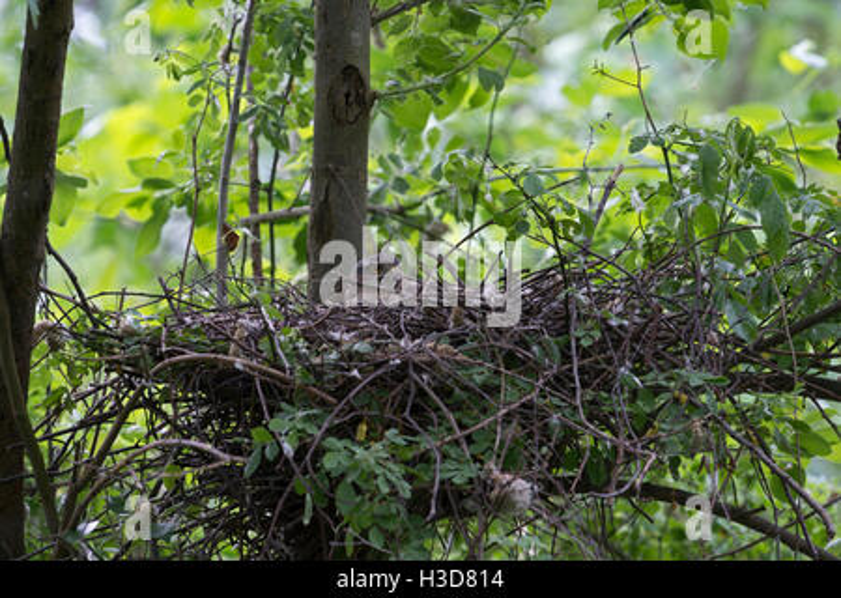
Compare the dry stick seen at x=255, y=191 with the branch seen at x=741, y=520: which one is closer to the camera?
(A) the dry stick (B) the branch
B
How far would I have to move to get from the branch seen at x=741, y=520 to the dry stick seen at x=255, y=191 in a straight line?
(A) 0.9 metres (B) 0.6 metres (C) 1.4 metres
A
Before I pick it up, is the dry stick seen at x=255, y=191 wider than 0.03 metres?
(A) Yes (B) No
B
